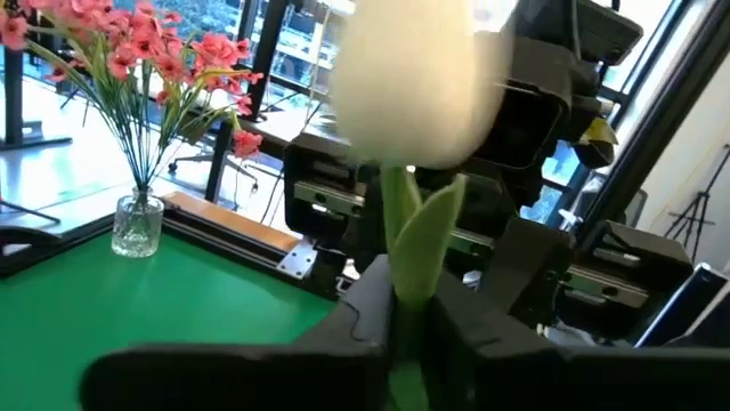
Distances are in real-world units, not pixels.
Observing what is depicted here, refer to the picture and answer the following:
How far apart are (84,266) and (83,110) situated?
11.482ft

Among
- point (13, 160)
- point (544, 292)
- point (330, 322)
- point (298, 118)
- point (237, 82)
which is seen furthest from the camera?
point (13, 160)

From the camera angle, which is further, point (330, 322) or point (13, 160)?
point (13, 160)

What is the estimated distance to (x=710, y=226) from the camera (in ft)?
9.709

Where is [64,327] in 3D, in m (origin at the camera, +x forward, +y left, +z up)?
(0.427, 0.355, -0.138)

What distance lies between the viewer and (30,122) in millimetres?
2532

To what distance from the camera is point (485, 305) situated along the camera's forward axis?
0.073 meters

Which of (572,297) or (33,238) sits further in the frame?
(33,238)

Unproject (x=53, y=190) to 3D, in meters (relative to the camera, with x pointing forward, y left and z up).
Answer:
(2.089, 1.803, 0.107)

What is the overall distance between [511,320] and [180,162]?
10.660ft

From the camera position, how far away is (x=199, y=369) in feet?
0.118

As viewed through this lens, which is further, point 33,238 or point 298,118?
point 298,118

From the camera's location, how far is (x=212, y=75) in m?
0.442

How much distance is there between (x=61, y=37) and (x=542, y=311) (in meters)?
0.547

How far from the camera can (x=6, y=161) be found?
2167 millimetres

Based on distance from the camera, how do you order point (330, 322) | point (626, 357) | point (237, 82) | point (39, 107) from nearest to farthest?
1. point (626, 357)
2. point (330, 322)
3. point (237, 82)
4. point (39, 107)

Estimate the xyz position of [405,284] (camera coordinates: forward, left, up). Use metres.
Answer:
(0.084, -0.008, -0.017)

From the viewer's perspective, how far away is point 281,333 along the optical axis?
0.540 metres

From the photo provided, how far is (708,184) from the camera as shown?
2940 millimetres

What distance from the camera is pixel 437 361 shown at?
0.079 metres

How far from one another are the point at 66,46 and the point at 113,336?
1.125 ft

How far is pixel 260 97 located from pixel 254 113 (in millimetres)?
48

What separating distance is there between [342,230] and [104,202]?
248.5 centimetres
